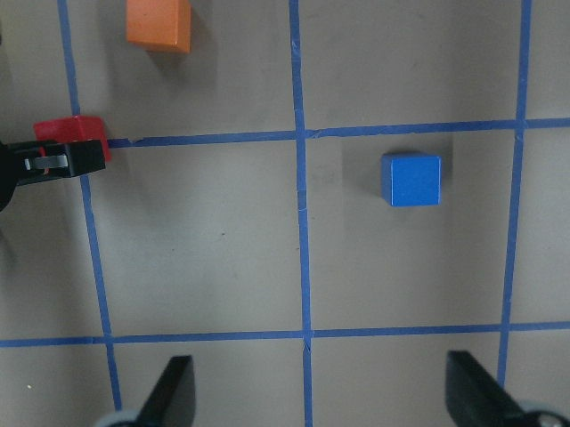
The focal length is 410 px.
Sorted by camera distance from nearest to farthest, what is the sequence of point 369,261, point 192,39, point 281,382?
point 192,39 → point 369,261 → point 281,382

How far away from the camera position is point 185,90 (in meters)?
0.446

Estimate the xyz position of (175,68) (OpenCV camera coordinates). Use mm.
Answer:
(-118, -157, 441)

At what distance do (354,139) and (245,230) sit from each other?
0.528ft

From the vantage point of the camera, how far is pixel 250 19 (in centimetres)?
42.9

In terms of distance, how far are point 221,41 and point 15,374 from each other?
48.1 centimetres

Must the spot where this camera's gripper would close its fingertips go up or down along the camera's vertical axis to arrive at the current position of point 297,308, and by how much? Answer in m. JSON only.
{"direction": "down", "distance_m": 0.055}

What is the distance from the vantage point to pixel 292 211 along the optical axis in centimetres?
47.1

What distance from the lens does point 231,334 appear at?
50.6 centimetres

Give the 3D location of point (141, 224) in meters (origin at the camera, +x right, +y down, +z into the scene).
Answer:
(-0.168, 0.011, 0.479)

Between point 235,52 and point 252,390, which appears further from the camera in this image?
point 252,390

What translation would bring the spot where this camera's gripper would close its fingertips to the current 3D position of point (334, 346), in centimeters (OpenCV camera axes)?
(4.7, 10.4, 34.6)

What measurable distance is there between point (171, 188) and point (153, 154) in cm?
4.2

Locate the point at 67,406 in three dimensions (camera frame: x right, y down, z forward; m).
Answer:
(-0.283, 0.247, 0.531)

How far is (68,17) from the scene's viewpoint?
43.3cm

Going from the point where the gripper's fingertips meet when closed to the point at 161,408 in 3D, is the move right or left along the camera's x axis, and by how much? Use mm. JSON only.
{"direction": "left", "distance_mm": 46}

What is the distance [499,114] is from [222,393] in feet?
1.522

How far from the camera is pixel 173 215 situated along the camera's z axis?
47.6 centimetres

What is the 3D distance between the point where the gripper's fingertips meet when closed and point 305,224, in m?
0.318

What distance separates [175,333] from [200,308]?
0.047 metres

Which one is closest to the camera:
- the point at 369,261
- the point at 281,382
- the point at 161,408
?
the point at 161,408

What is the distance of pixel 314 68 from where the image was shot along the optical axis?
438mm

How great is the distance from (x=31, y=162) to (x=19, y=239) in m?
0.176

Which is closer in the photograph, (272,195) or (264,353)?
(272,195)

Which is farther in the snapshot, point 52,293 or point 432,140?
point 52,293

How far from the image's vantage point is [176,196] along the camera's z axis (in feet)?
1.545

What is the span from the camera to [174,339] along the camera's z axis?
1.668 ft
